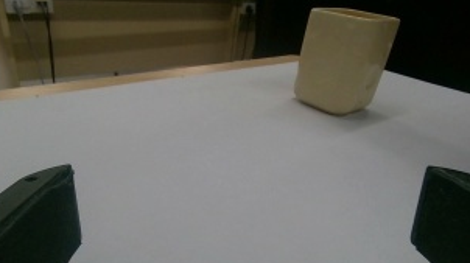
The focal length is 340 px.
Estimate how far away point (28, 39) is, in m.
1.390
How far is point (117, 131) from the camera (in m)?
0.326
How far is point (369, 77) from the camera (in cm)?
39.3
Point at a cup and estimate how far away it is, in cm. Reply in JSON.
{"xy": [349, 36], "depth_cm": 36.5}
